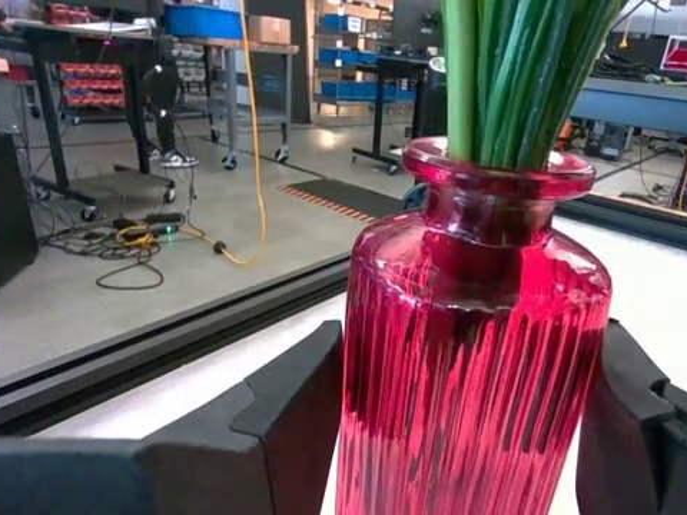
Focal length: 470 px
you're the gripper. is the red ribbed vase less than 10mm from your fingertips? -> no
